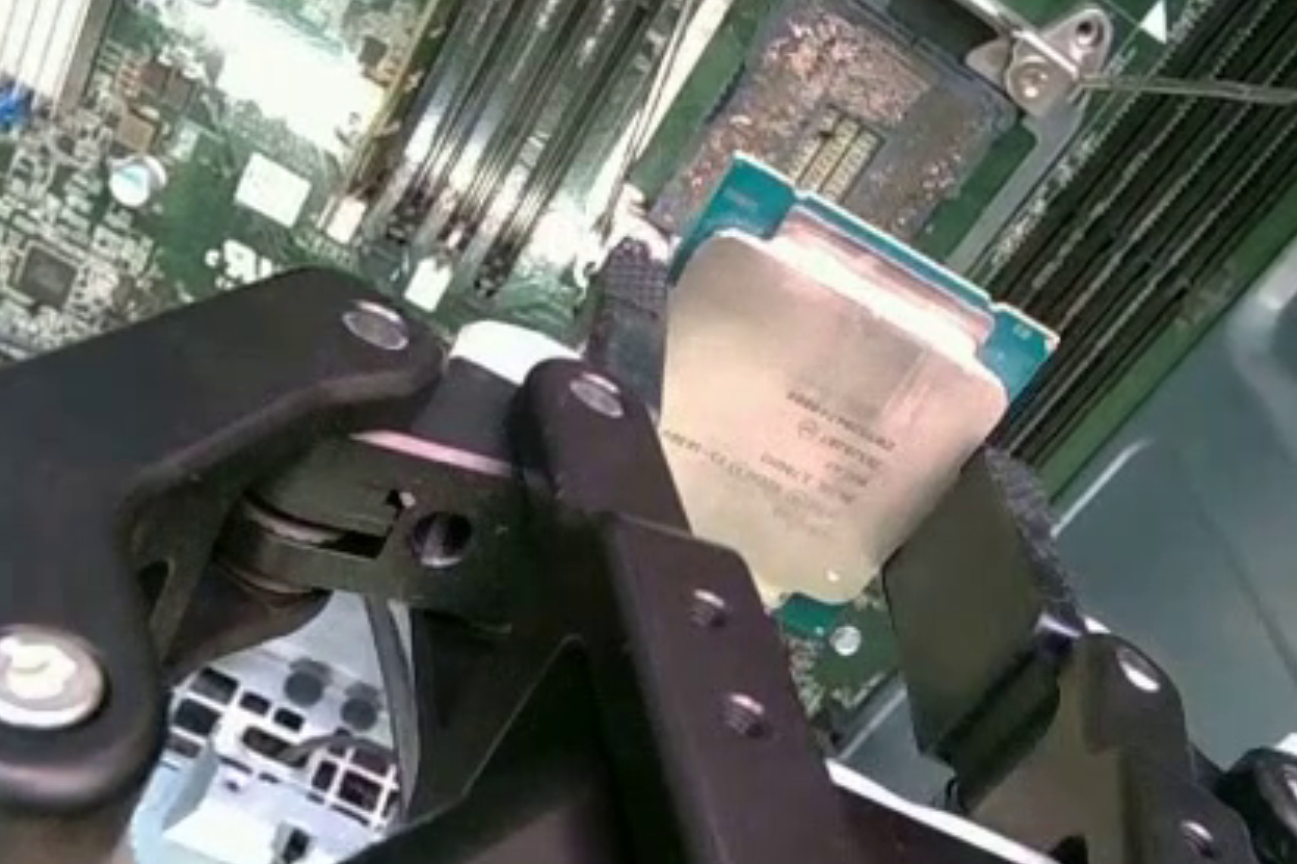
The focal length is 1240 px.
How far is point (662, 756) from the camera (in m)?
0.07
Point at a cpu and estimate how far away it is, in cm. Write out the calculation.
Pixel: (815, 413)
Endpoints: (668, 317), (946, 484)
Size in the image = sqrt((946 - 668)^2 + (484 - 317)^2) = 324 px
Real size: about 4.0 cm
Distance from the camera = focal length * real size / size in the image = 1240 * 4.0 / 324 = 15.3 cm
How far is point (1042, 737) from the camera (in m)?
0.12
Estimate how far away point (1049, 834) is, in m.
0.10
